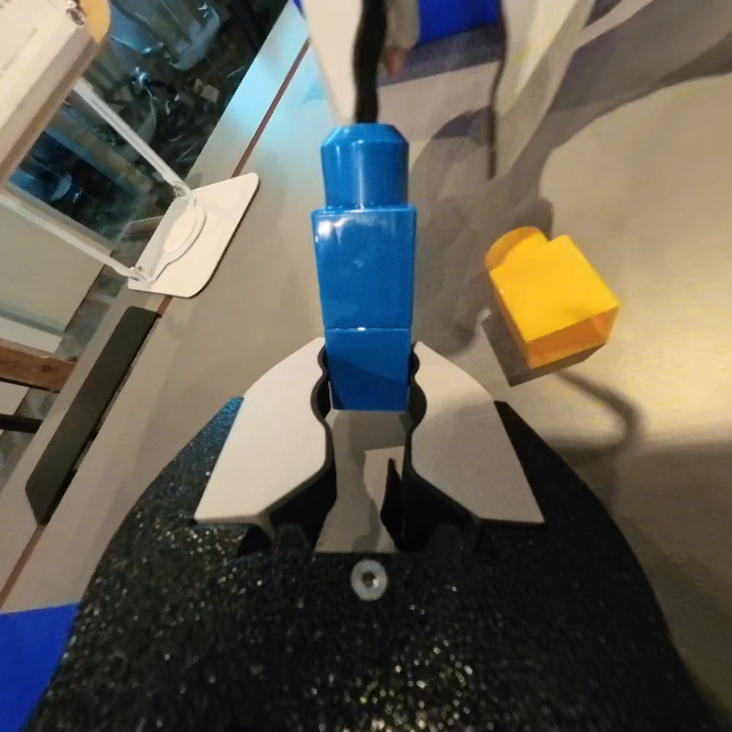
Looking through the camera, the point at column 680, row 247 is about 129 millimetres away.
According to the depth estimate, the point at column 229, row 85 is 2675 millimetres from the camera.
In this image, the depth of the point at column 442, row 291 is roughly 180 millimetres.
